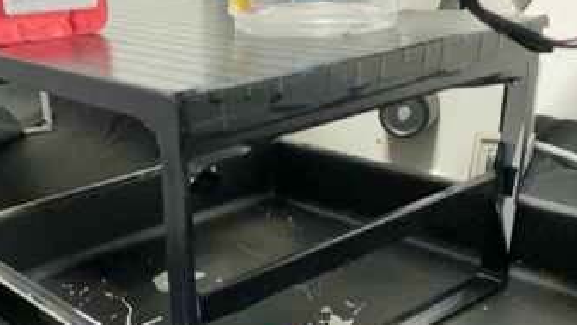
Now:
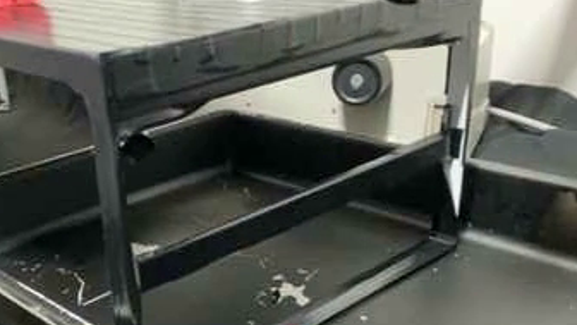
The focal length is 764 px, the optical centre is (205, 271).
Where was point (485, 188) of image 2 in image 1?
[535, 226]
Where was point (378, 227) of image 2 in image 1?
[429, 263]
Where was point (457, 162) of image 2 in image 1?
[510, 200]
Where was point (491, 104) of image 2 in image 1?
[537, 138]
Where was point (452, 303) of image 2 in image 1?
out of view
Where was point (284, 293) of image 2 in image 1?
out of view
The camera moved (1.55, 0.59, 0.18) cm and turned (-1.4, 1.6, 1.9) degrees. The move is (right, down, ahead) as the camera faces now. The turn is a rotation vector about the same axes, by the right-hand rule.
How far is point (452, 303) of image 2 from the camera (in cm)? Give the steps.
In image 1: out of view, so can't triangulate
Depth by eye: about 40.5 cm
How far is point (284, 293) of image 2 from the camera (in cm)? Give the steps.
In image 1: out of view, so can't triangulate
Depth by eye: about 42.4 cm
